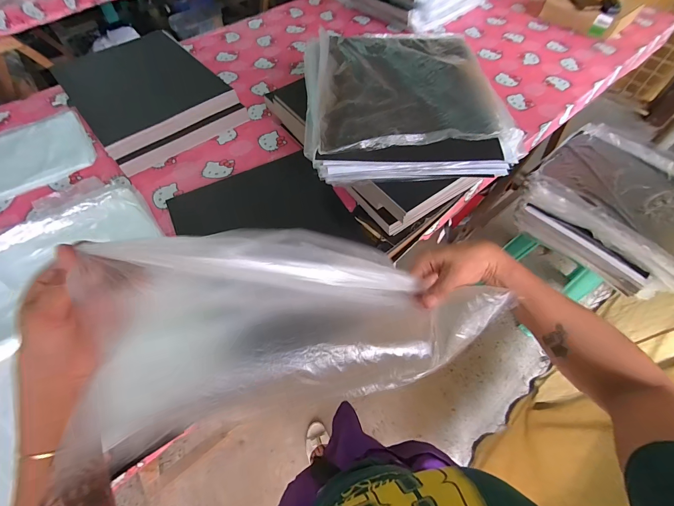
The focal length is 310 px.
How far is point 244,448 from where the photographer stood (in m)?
1.29

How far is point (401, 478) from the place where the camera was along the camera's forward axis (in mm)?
286

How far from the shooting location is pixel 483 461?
1.10m

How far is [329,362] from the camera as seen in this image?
247 millimetres

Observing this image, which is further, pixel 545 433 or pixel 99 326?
pixel 545 433

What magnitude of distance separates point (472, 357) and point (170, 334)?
1.48 meters

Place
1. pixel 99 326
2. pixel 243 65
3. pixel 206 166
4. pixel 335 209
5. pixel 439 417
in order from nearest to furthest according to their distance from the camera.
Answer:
pixel 99 326
pixel 335 209
pixel 206 166
pixel 243 65
pixel 439 417

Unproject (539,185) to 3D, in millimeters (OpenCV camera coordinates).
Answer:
(673, -226, 1027)

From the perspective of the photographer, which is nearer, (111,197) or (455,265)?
(455,265)

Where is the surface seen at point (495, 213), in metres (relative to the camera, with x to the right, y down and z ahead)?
(0.864, -0.215, 1.677)

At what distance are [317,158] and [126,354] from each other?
48.0 centimetres

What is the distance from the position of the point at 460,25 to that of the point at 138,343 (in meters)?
1.63

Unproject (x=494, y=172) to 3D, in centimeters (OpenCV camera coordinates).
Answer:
(33.3, -17.1, 65.2)

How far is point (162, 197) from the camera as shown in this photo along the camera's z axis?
2.659ft

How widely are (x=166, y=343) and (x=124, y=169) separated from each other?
73.2 cm

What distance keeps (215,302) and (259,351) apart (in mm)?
101

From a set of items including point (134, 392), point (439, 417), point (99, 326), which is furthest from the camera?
point (439, 417)

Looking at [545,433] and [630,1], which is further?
[630,1]

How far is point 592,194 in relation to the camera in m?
1.02

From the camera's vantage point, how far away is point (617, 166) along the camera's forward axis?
1091 mm

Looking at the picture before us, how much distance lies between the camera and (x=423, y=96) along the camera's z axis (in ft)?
2.45

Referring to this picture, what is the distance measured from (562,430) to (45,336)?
1.08 metres

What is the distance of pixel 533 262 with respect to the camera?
6.040ft
